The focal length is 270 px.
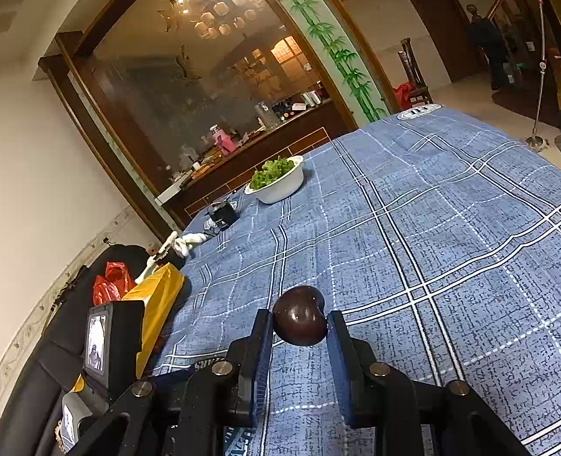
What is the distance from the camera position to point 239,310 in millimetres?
331

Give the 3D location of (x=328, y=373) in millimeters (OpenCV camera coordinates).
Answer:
(36, 113, 183)

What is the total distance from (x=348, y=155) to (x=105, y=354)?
565mm

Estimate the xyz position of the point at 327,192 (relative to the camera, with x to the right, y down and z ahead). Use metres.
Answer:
(0.085, -0.066, 0.483)

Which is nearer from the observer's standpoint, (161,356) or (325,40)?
(161,356)

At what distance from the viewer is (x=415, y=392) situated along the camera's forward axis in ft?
0.20

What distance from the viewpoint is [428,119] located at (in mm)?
486

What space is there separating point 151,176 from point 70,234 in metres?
0.69

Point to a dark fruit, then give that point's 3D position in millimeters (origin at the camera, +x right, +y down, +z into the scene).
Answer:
(300,315), at (9, 40, 117)

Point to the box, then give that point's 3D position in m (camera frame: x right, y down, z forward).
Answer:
(156,300), at (-0.201, 0.113, 0.385)

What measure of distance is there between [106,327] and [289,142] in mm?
1238

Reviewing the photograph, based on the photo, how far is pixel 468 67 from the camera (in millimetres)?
3011

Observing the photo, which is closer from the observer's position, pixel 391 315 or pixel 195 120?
pixel 391 315

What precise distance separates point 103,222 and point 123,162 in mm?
451

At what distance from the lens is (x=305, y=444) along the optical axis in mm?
140

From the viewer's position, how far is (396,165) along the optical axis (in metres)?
0.41

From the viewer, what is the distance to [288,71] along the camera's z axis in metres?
1.24

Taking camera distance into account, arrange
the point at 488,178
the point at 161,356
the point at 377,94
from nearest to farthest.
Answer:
1. the point at 488,178
2. the point at 161,356
3. the point at 377,94

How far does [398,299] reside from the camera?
0.21 metres
